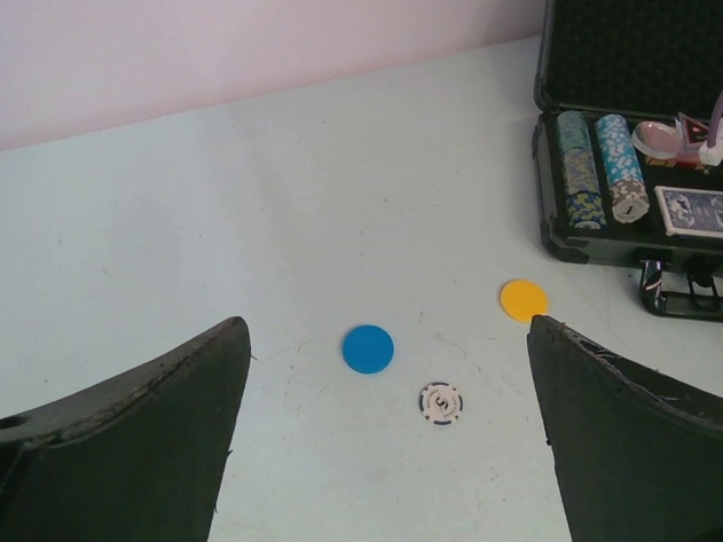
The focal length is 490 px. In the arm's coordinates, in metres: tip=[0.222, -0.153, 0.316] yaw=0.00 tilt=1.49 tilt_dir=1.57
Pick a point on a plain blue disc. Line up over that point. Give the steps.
Plain blue disc: pixel (368, 346)
Going straight down, the gripper lands at: (372, 506)
Error right in the picture ≈ -0.007 m
Error up in the picture ≈ 0.143 m
Picture right, in the arm's axes = (cos(yaw), sin(yaw)) = (cos(0.00), sin(0.00)) = (1.000, 0.000)
Picture up, in the arm's axes = (-sin(yaw), cos(yaw)) = (0.000, 1.000)
Move = error right * picture right + error up * picture up = -0.007 * (1.000, 0.000) + 0.143 * (0.000, 1.000) = (-0.007, 0.143) m
Goal = tip + move = (0.222, -0.153) + (-0.007, 0.143) = (0.215, -0.010) m
Length of the move = sqrt((-0.007)^2 + 0.143^2) = 0.143 m
Lined up before the move (within 0.02 m)? 0.143 >= 0.02, so no
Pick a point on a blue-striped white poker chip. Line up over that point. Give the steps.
Blue-striped white poker chip: pixel (439, 401)
Going straight down, the gripper lands at: (372, 506)
Error right in the picture ≈ 0.060 m
Error up in the picture ≈ 0.089 m
Picture right, in the arm's axes = (cos(yaw), sin(yaw)) = (cos(0.00), sin(0.00)) = (1.000, 0.000)
Picture up, in the arm's axes = (-sin(yaw), cos(yaw)) = (0.000, 1.000)
Move = error right * picture right + error up * picture up = 0.060 * (1.000, 0.000) + 0.089 * (0.000, 1.000) = (0.060, 0.089) m
Goal = tip + move = (0.222, -0.153) + (0.060, 0.089) = (0.282, -0.064) m
Length of the move = sqrt(0.060^2 + 0.089^2) = 0.107 m
Lined up before the move (within 0.02 m)? 0.107 >= 0.02, so no
